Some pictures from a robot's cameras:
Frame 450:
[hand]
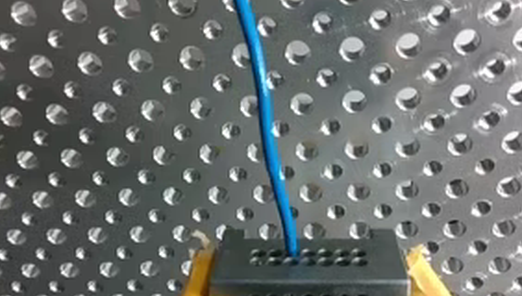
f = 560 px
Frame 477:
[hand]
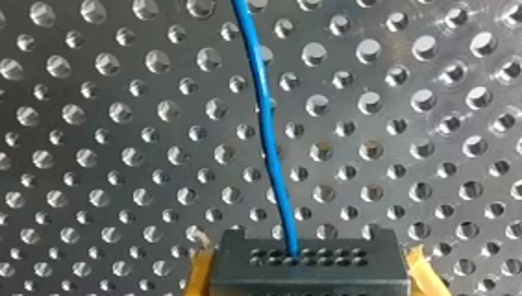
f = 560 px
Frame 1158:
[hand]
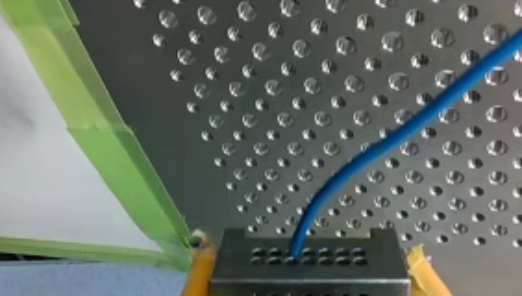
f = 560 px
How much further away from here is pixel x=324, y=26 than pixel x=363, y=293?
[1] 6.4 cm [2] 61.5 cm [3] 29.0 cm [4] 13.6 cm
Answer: [4] 13.6 cm
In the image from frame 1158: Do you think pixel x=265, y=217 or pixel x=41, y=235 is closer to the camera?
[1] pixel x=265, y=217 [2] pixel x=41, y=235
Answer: [1] pixel x=265, y=217
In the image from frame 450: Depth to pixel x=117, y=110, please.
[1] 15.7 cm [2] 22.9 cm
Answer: [2] 22.9 cm
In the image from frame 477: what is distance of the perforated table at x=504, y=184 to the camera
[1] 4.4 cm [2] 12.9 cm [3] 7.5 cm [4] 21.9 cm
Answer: [4] 21.9 cm
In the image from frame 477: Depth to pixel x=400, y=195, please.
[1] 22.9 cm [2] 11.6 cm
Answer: [1] 22.9 cm
